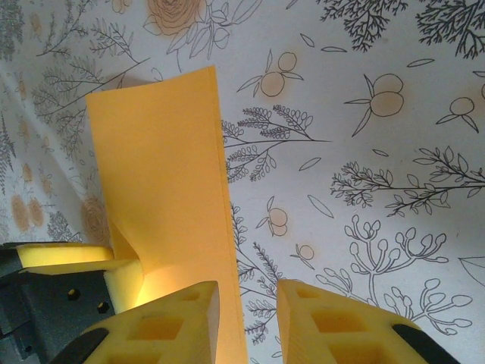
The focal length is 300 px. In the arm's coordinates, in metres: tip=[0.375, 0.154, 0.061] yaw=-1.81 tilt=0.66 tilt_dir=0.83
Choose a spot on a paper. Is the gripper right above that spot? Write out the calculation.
Paper: pixel (159, 167)
Where the gripper would land: (308, 247)
Offset right in the picture ≈ -0.091 m
Offset up in the picture ≈ 0.033 m
Picture right, in the arm's axes = (cos(yaw), sin(yaw)) = (cos(-1.81), sin(-1.81)) = (-0.237, -0.972)
Picture up, in the arm's axes = (-sin(yaw), cos(yaw)) = (0.972, -0.237)
Move = offset right × picture right + offset up × picture up = -0.091 × (-0.237, -0.972) + 0.033 × (0.972, -0.237) = (0.054, 0.081) m
New position = tip + move = (0.375, 0.154) + (0.054, 0.081) = (0.429, 0.235) m
Distance to move = √(0.054² + 0.081²) = 0.097 m
Lined up (within 0.02 m)? 0.097 ≥ 0.02, so no
